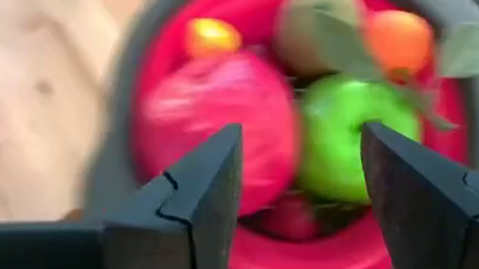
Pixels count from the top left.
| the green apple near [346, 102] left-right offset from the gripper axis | Right by 3 cm |
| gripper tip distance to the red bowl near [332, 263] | 12 cm |
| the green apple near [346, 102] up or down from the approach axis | Down |
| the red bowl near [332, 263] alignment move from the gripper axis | Right by 2 cm, down by 10 cm |
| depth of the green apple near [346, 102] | 21 cm |
